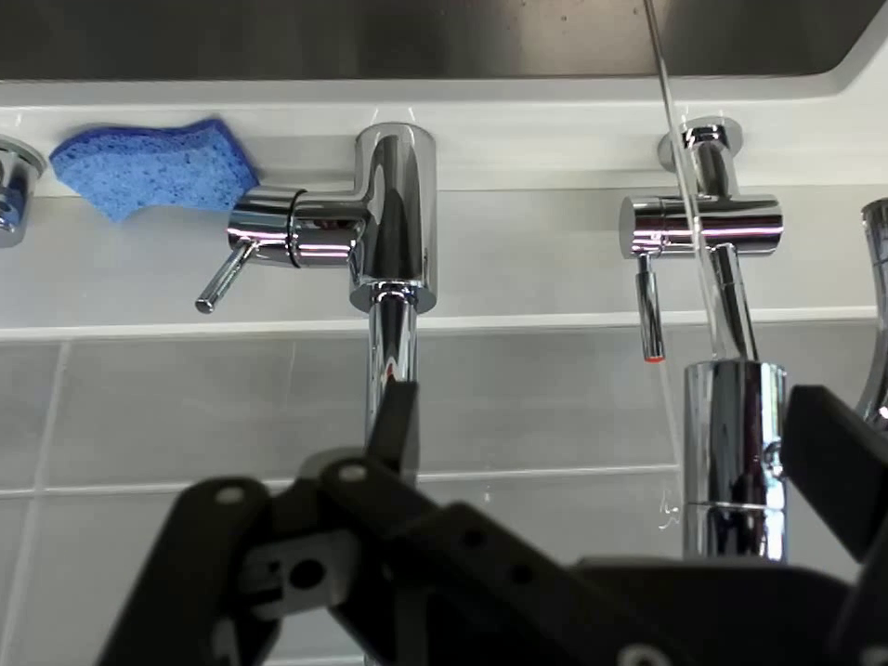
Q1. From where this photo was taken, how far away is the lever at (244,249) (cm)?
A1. 40.2 cm.

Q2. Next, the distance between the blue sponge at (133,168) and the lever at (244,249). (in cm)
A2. 9.7 cm.

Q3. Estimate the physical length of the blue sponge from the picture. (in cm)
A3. 11.1 cm.

